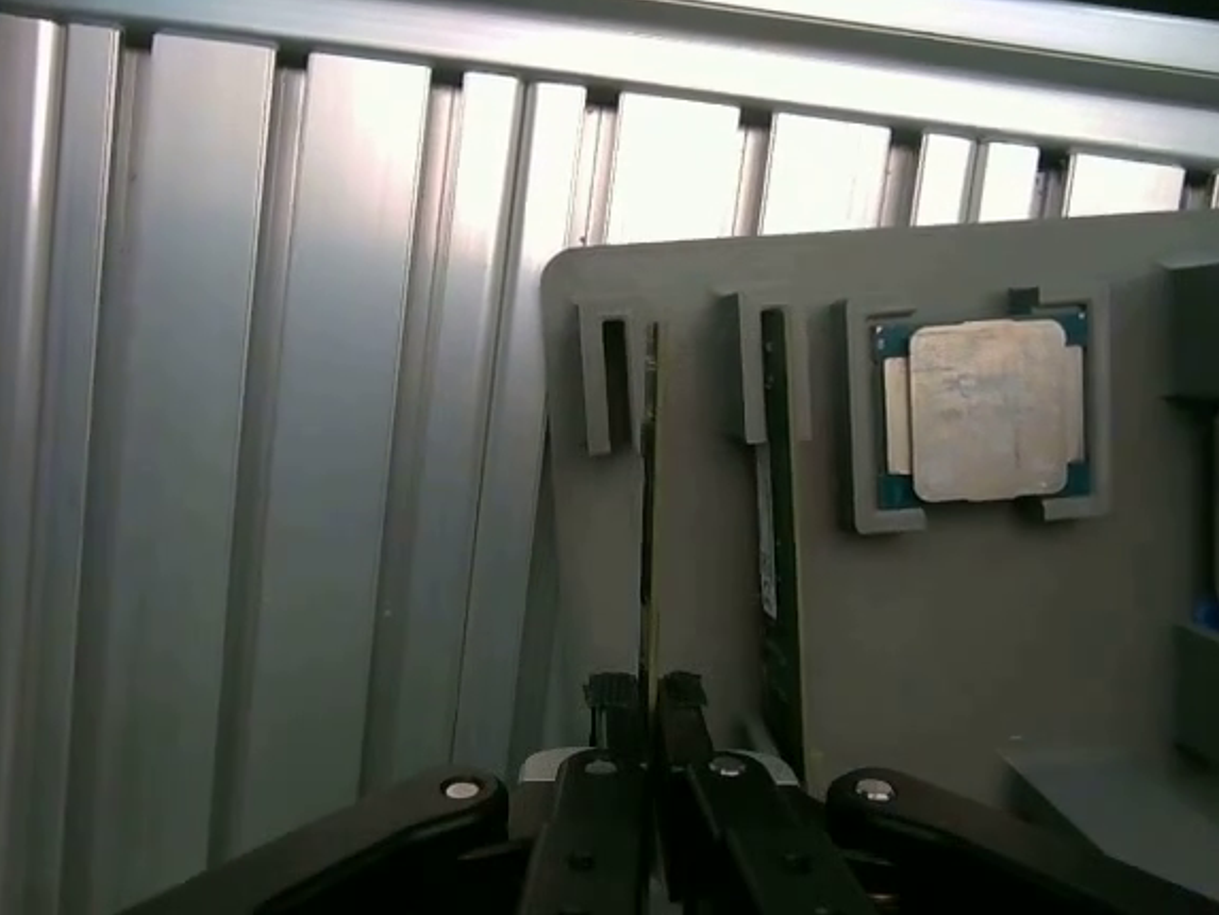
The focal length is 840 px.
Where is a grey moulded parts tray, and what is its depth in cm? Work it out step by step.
Pixel: (903, 630)
Endpoints: (555, 525), (1206, 502)
Size in the image = sqrt((1206 - 555)^2 + (525 - 502)^2) = 651 px
Physical size: about 17.1 cm
Depth = focal length * physical size / size in the image = 840 * 17.1 / 651 = 22.1 cm
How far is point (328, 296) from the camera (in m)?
0.218
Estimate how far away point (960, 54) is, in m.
0.217
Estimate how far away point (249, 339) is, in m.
0.218
